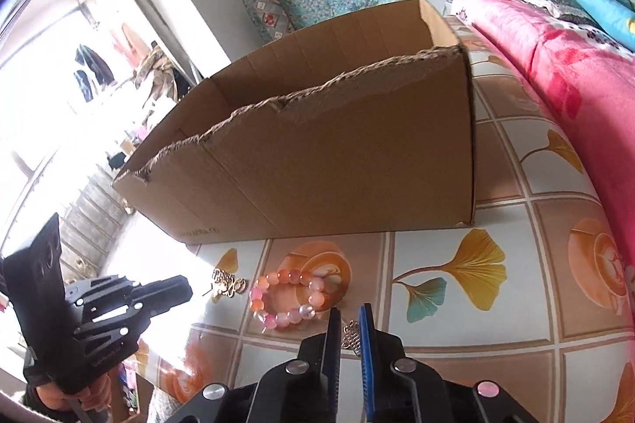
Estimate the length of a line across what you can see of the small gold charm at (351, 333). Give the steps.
True span ≈ 1.8 cm
Edges: (351, 319), (351, 350)
Apparent span = 350 - 319 = 31 px
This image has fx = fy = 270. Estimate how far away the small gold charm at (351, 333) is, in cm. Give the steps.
Depth = focal length * true span / apparent span = 270 * 1.8 / 31 = 15.7 cm
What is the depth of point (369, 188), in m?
0.15
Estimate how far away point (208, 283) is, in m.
0.22
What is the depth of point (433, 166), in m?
0.12
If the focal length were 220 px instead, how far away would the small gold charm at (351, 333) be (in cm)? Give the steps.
Depth = focal length * true span / apparent span = 220 * 1.8 / 31 = 12.8 cm
